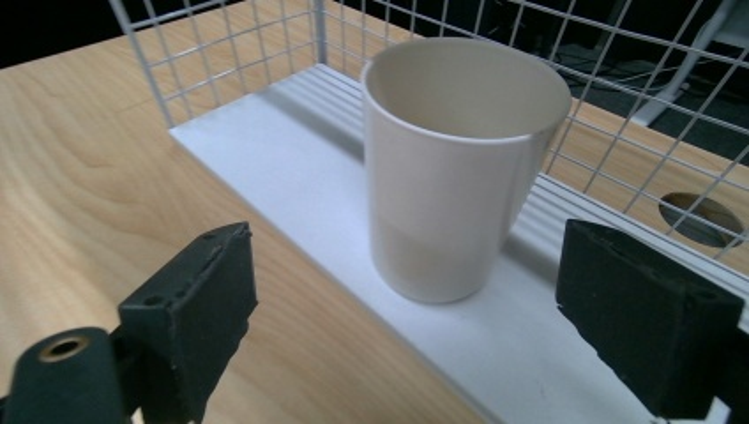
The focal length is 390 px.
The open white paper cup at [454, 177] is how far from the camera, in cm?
Roughly 12.4 centimeters
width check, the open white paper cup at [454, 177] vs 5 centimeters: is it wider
Yes
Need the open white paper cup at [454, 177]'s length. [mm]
Roughly 115 millimeters
